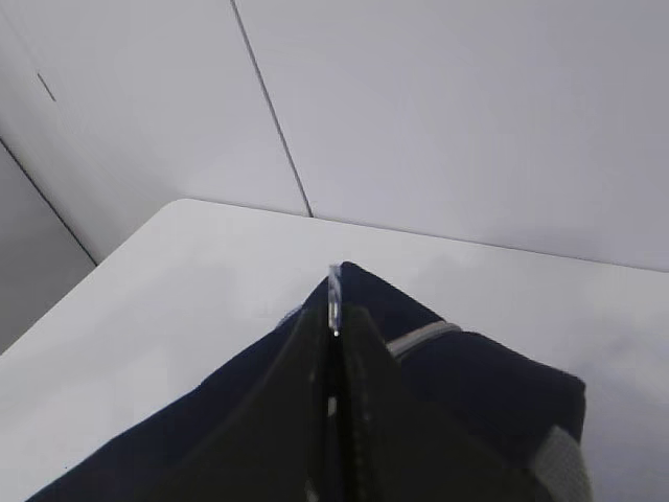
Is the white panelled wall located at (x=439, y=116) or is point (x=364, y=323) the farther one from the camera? The white panelled wall located at (x=439, y=116).
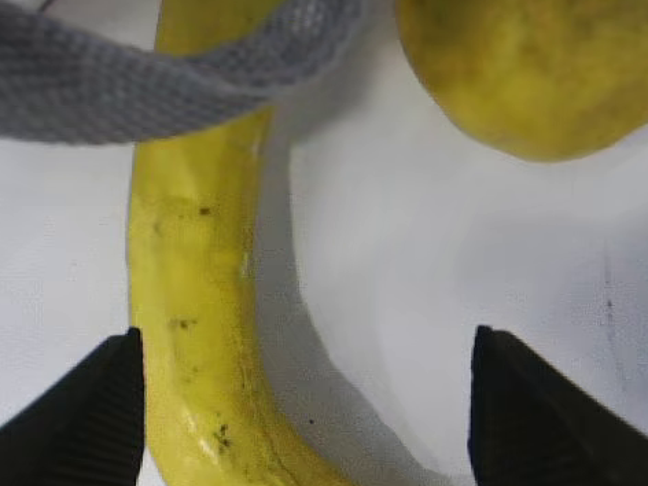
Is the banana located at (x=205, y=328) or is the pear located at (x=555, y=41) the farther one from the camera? The banana.
